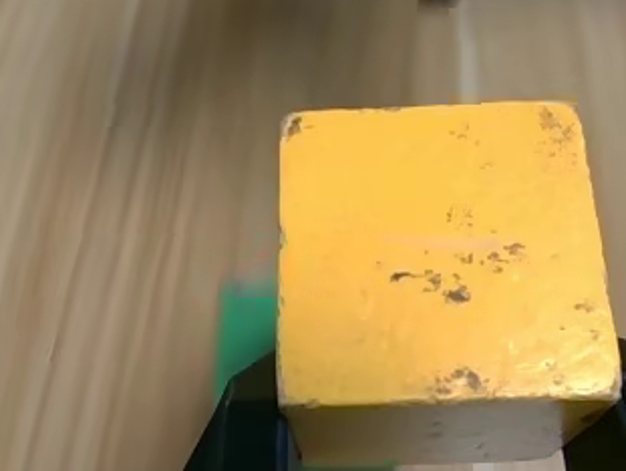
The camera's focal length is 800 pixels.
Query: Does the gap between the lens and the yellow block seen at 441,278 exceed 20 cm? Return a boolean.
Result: false
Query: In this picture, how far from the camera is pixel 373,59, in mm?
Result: 325 mm
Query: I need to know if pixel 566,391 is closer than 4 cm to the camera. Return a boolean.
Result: false
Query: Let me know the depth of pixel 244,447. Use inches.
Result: 3.8 in
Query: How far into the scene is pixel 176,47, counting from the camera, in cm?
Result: 32.8 cm
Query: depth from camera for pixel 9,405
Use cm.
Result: 24.7 cm
